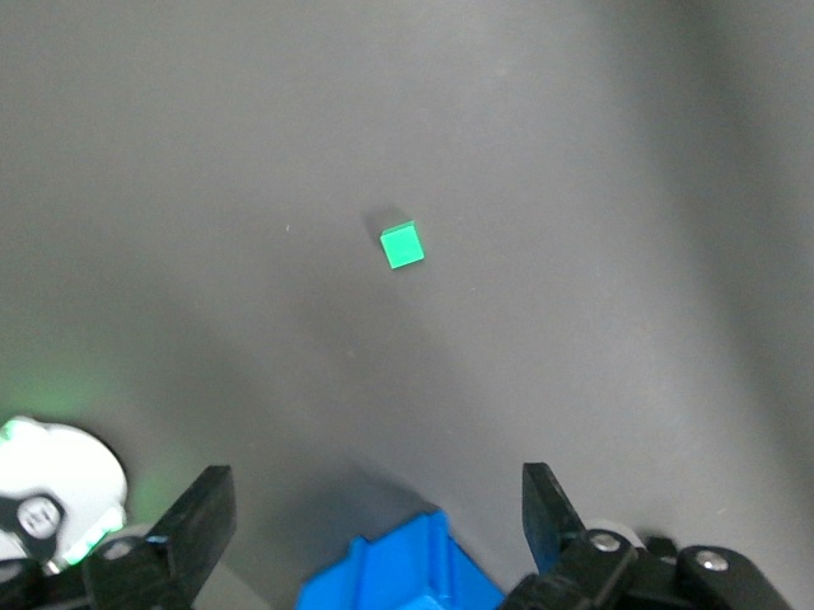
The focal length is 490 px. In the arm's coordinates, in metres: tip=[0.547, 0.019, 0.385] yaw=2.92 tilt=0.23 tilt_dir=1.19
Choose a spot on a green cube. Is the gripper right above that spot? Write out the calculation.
Green cube: pixel (400, 240)
Spot straight below the gripper: (413, 256)
Offset right in the picture: about -0.014 m
Offset up in the picture: about 0.016 m
Picture right, in the arm's axes = (cos(yaw), sin(yaw)) = (cos(2.92), sin(2.92)) = (-0.976, 0.220)
Picture up, in the arm's axes = (-sin(yaw), cos(yaw)) = (-0.220, -0.976)
Move = offset right * picture right + offset up * picture up = -0.014 * (-0.976, 0.220) + 0.016 * (-0.220, -0.976) = (0.010, -0.019) m
Goal = tip + move = (0.547, 0.019) + (0.010, -0.019) = (0.557, 0.000) m
Length of the move = sqrt(0.010^2 + (-0.019)^2) = 0.021 m
Lined up (within 0.02 m)? 0.021 >= 0.02, so no
